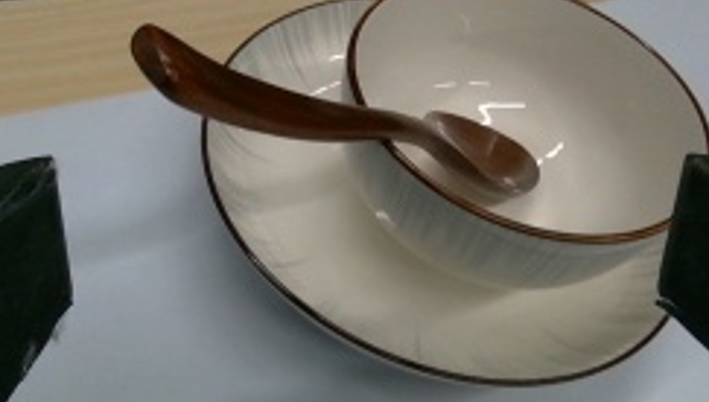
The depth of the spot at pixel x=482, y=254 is 175 millimeters.
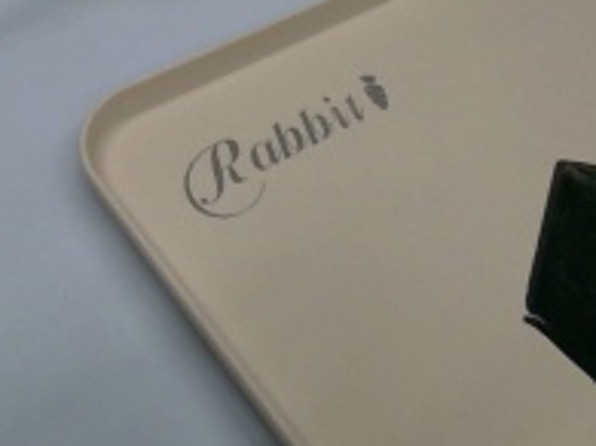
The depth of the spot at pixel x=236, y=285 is 216 millimeters.
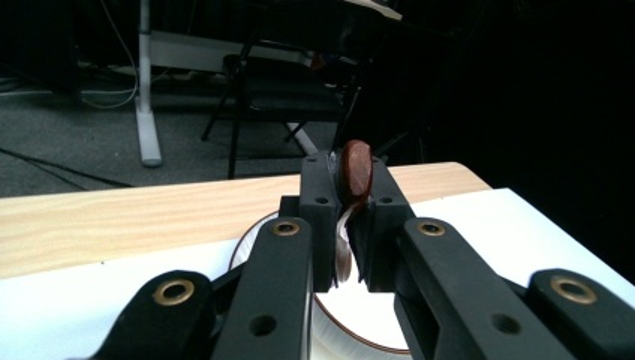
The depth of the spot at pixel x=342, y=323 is 187 millimeters.
